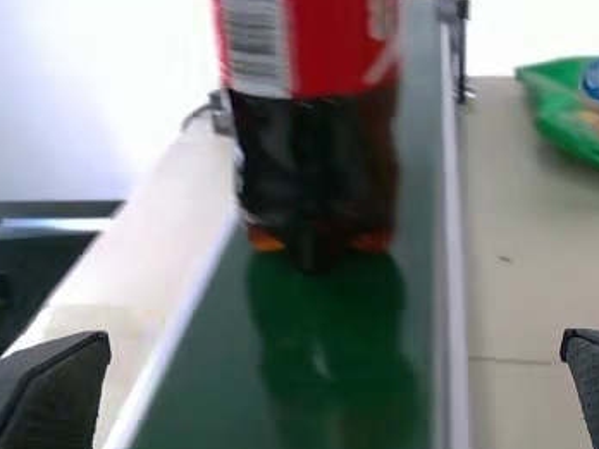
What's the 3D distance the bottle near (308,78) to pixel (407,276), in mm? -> 75
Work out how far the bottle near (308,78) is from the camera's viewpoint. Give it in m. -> 0.220
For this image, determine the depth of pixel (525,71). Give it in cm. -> 53.9
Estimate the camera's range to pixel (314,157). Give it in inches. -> 9.2
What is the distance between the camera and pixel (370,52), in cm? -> 22.1
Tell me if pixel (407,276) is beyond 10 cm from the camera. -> yes
